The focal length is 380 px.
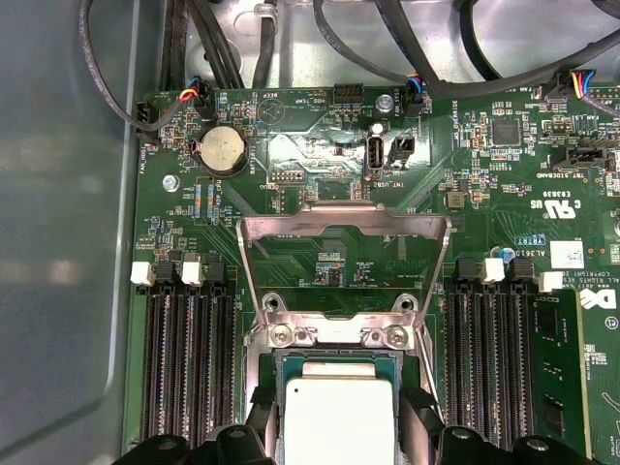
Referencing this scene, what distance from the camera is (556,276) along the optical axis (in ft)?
0.450

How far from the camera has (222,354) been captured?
0.159m

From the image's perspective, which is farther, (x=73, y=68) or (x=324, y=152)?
(x=324, y=152)

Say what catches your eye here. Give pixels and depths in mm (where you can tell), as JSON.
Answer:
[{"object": "coin battery", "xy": [221, 149], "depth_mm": 166}, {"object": "cpu cover", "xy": [344, 226]}]

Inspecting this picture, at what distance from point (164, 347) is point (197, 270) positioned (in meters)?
0.040

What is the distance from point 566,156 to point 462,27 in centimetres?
7.7

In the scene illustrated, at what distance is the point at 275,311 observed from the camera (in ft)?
0.523

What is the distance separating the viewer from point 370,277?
16.1 centimetres

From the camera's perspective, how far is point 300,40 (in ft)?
0.626

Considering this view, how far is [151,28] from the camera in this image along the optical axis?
0.185 meters

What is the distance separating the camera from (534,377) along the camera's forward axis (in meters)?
0.147

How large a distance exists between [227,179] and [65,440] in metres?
0.113

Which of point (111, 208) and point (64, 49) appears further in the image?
point (111, 208)

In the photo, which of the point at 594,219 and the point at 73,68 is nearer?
the point at 73,68

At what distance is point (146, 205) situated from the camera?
6.70 inches

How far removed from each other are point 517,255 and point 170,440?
14.4 cm

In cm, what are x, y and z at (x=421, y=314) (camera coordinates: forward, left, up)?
(15.4, -4.5, -3.1)

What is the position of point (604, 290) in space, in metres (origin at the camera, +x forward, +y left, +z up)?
(0.155, -0.121, -0.021)
